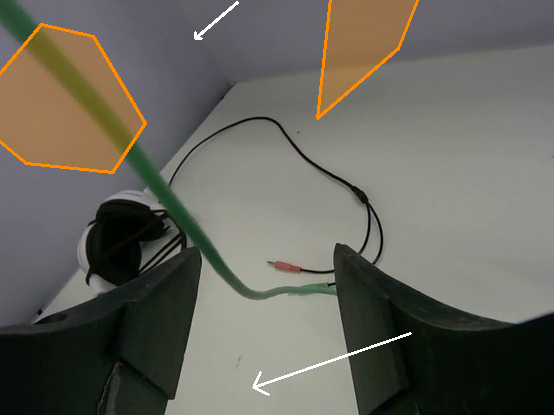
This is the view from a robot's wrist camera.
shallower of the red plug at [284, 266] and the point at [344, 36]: The red plug at [284, 266].
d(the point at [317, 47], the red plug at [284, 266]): 45 cm.
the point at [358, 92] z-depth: 56 cm.
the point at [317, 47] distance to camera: 64 cm.
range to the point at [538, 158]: 34 cm.
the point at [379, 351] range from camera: 8 cm.
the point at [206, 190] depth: 59 cm.
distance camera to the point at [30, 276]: 64 cm.
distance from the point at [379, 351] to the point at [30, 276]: 75 cm.
